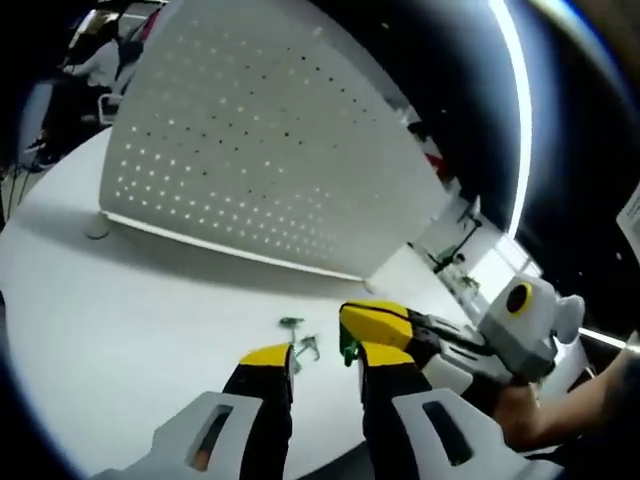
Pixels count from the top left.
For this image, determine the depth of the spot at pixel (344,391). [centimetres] Its depth is about 28.1 cm.
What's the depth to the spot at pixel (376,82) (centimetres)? Close to 238.6 cm.
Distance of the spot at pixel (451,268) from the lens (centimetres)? It's 331.8 cm away.
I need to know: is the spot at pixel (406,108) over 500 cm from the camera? Nope.
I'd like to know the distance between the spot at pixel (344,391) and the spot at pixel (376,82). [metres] 3.443 m or so.
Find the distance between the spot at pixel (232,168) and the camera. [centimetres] Estimated at 27.0 cm.
